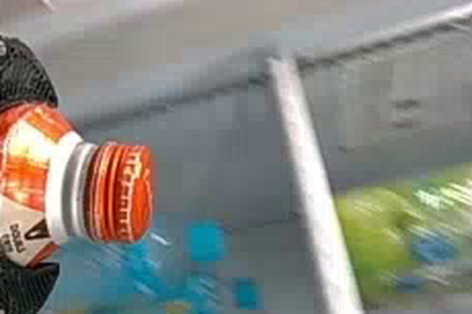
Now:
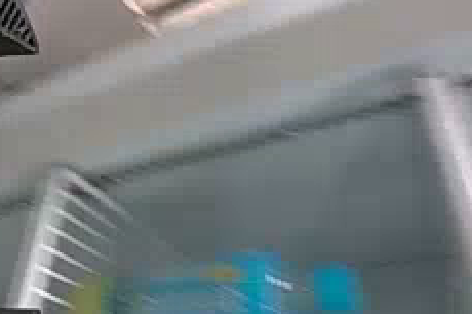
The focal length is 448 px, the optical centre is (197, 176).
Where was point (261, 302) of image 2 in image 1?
[145, 257]
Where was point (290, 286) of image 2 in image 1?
[165, 240]
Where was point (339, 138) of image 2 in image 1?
[211, 112]
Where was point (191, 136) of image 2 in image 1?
[77, 110]
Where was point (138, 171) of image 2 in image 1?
hidden
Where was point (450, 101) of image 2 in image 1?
[289, 81]
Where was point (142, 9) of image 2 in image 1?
out of view
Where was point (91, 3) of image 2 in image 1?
out of view
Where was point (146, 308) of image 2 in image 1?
hidden
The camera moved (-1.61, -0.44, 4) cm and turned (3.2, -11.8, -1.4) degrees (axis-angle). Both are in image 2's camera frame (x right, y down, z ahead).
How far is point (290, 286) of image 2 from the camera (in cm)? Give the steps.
Match in image 1: (165, 240)
Lens distortion: small
Corrected for the turn = (165, 240) rotated by (-3.2, 11.8, 1.4) degrees = (256, 267)
Parallax in x = 256 - 290 = -34 px
Pixels from centre = 256 - 197 = 59 px
Depth = (focal length × move right - pixels from centre × move ahead) / parallax = (448 × (-1.61) - 59 × 4) / (-34) = (-721.28 - 236) / (-34) = -957.28 / (-34) = 28.2 cm
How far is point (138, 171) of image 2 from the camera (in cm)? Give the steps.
Match in image 1: hidden, so can't triangulate
Depth by eye ≈ 38.4 cm
